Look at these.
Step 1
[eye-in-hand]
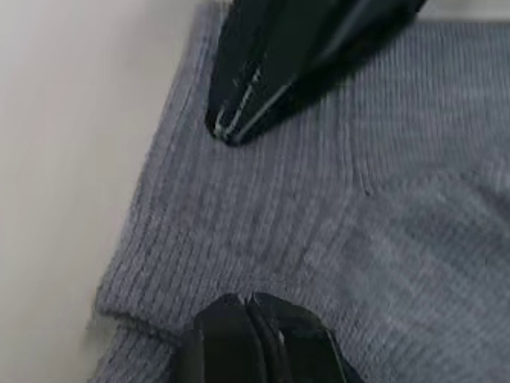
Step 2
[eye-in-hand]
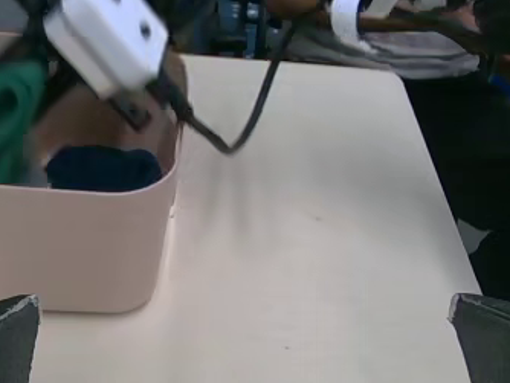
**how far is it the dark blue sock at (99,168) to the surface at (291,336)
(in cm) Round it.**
16 centimeters

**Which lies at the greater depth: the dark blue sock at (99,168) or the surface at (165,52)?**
the dark blue sock at (99,168)

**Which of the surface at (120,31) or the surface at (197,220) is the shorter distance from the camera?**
the surface at (120,31)

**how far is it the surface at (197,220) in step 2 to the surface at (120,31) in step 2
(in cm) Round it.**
19 centimeters

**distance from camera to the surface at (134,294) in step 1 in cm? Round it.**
9 centimeters

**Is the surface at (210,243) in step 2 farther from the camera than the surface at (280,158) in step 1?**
yes

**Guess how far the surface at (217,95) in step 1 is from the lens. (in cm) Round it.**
11 centimeters

